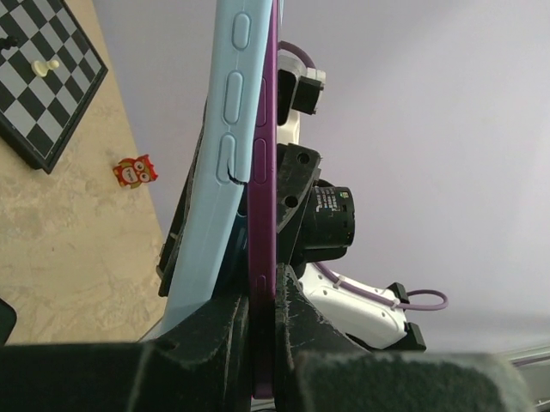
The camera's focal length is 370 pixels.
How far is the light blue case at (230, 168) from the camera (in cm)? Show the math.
Real size ≈ 1.3 cm
Endpoints: (195, 163), (249, 172)
Size in pixels = sqrt((249 - 195)^2 + (172 - 163)^2) = 55 px
Depth = focal length * real size / size in pixels = 370 * 1.3 / 55 = 8.7 cm
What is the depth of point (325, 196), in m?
0.324
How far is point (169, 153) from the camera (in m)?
0.803
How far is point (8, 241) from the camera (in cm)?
42.3
